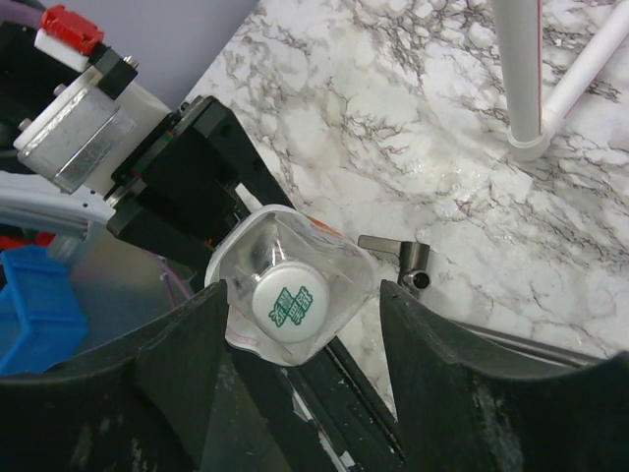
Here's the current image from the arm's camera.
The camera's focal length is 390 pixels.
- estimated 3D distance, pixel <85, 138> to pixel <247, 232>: 8.1 cm.
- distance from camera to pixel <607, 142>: 36.3 cm.
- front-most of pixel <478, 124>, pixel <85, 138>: Pixel <85, 138>.
